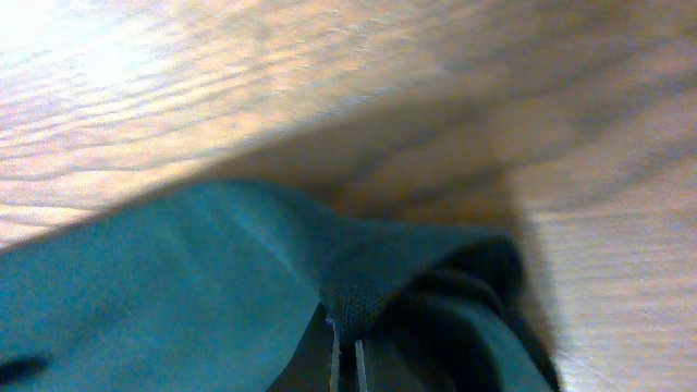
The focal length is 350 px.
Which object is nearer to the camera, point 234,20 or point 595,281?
point 595,281

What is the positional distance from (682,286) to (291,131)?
162mm

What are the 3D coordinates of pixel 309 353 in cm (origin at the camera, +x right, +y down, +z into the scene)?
(-0.7, 3.0, 6.6)

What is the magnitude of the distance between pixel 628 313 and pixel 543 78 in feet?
0.301

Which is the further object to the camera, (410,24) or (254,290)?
(254,290)

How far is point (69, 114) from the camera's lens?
217 mm

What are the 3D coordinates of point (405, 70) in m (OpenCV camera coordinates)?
(0.025, -0.051, 0.146)

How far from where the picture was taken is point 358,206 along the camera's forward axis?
160mm

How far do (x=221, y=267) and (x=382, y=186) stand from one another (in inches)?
3.54

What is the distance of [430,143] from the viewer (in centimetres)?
14.6

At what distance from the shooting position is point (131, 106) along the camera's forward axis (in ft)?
0.653

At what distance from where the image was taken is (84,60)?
208 mm

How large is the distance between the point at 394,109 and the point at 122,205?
0.172 m

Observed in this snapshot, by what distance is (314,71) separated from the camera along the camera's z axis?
15.9 cm

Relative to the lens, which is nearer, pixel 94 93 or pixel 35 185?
pixel 94 93

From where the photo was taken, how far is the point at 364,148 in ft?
0.510

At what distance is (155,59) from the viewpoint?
0.189 meters
